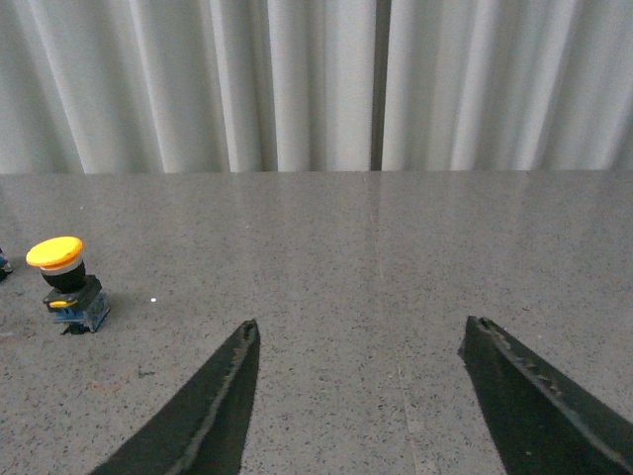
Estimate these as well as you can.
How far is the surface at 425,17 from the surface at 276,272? Roughly 44.7cm.
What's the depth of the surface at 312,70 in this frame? Roughly 62.6cm.
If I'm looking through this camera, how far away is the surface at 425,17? Roughly 57.4cm.
